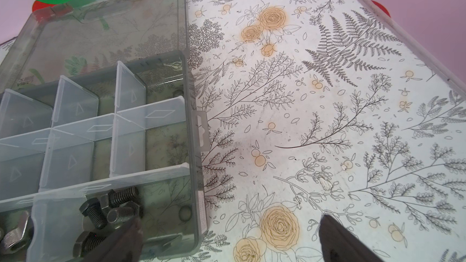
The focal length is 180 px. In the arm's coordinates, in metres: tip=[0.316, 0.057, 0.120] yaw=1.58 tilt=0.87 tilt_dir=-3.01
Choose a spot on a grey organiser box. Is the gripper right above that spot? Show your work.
Grey organiser box: at (87, 124)
Going straight down, the gripper lands at: (247, 217)
Gap right in the image ~ -0.171 m
Gap up in the image ~ 0.086 m
Image right, in the arm's axes = (cos(yaw), sin(yaw)) = (cos(1.58), sin(1.58)) = (-0.009, 1.000)
Image up, in the arm's axes = (-sin(yaw), cos(yaw)) = (-1.000, -0.009)
Move = gap right * image right + gap up * image up = -0.171 * (-0.009, 1.000) + 0.086 * (-1.000, -0.009) = (-0.084, -0.172) m
Target = tip + move = (0.316, 0.057) + (-0.084, -0.172) = (0.232, -0.115) m
Length of the move = sqrt((-0.084)**2 + (-0.172)**2) = 0.191 m
Lined up (within 0.02 m)? 0.191 >= 0.02, so no
